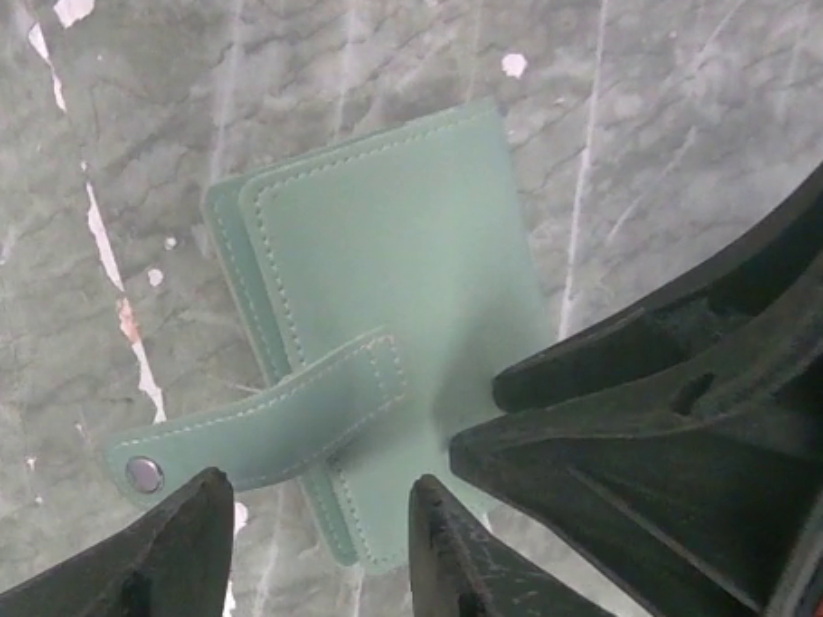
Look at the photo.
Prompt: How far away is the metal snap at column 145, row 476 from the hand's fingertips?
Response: about 5.6 centimetres

